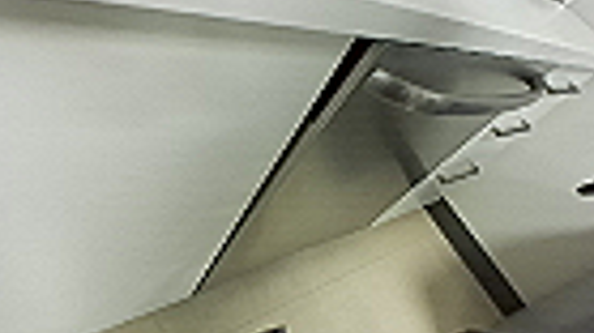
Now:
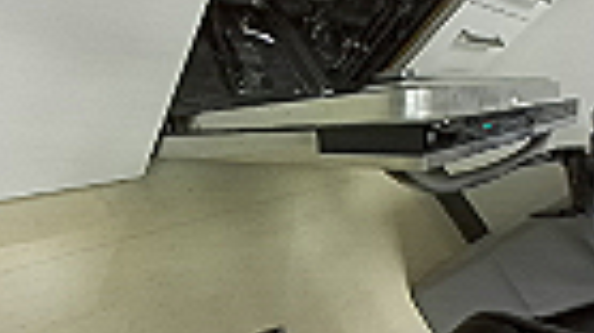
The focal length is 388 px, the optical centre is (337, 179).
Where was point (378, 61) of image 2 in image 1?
hidden
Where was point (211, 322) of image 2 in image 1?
out of view
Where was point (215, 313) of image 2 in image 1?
[224, 330]
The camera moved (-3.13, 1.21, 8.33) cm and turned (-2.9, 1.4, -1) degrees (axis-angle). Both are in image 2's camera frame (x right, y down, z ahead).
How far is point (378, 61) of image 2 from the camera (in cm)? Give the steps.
In image 1: hidden, so can't triangulate
Depth: about 127.4 cm
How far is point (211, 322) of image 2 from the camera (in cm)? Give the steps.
In image 1: out of view, so can't triangulate
Depth: about 89.0 cm
